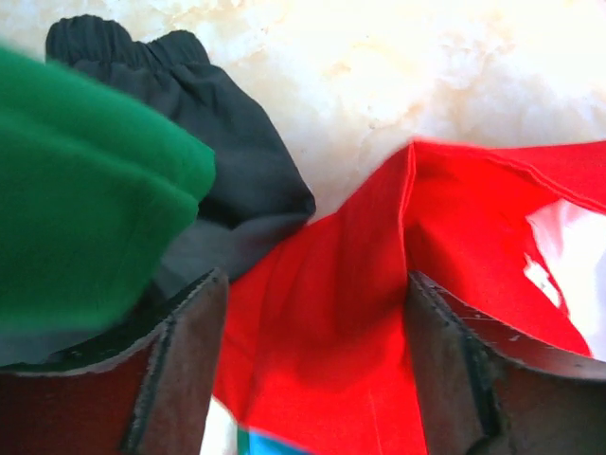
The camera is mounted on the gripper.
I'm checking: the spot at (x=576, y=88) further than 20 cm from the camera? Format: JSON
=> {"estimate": true}
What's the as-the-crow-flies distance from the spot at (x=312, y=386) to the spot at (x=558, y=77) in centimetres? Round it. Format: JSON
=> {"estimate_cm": 27}
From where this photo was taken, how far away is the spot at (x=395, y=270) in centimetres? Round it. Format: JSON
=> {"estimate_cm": 14}
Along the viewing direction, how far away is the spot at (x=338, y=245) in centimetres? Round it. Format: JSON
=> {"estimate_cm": 18}
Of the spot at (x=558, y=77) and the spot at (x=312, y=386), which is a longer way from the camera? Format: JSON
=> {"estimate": "spot at (x=558, y=77)"}
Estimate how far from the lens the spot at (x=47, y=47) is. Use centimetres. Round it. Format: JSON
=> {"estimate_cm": 22}
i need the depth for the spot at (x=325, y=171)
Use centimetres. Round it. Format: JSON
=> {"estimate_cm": 27}
